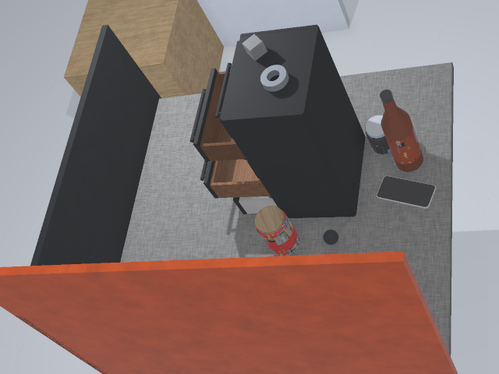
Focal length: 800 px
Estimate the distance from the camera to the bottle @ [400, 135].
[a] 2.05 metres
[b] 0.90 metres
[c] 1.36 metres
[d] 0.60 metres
[a]
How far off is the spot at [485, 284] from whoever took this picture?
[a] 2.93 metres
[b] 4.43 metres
[a]
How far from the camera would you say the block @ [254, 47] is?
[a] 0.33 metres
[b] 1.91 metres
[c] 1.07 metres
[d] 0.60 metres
[b]
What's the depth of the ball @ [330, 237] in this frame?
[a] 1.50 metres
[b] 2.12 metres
[b]
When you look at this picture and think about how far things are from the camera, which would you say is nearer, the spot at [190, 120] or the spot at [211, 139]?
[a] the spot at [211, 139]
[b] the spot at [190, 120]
[a]
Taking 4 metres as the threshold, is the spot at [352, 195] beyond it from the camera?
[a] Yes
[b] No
[b]
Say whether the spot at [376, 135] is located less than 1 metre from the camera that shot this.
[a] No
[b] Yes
[a]
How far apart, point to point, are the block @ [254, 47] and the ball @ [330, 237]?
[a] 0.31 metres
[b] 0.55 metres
[b]
